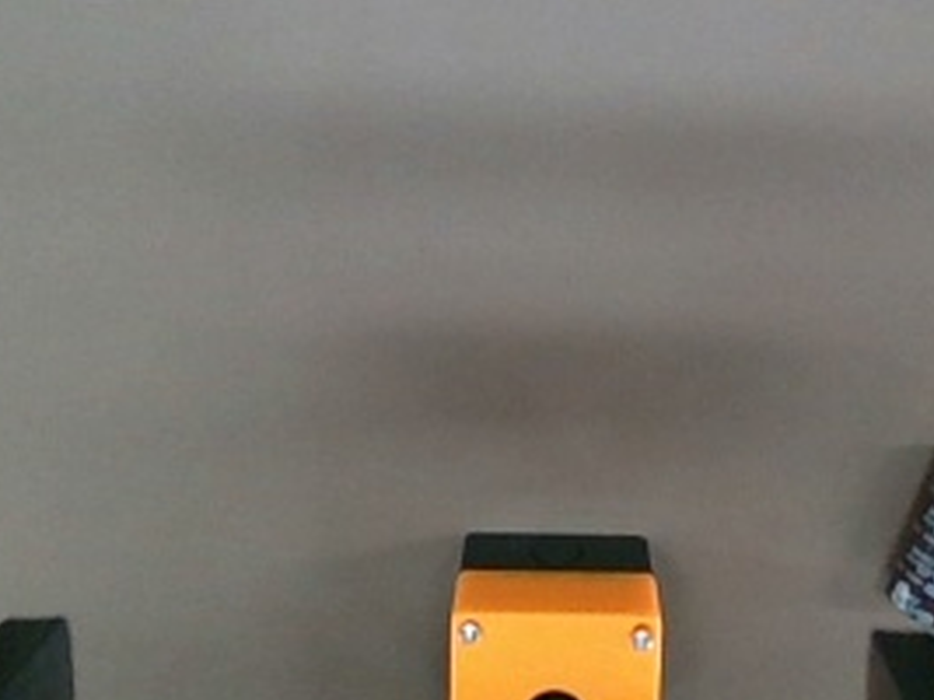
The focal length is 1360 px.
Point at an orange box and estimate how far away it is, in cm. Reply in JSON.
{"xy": [557, 617], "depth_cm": 45.8}
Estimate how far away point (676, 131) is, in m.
0.489
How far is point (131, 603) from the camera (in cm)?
52.0
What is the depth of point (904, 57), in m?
0.485
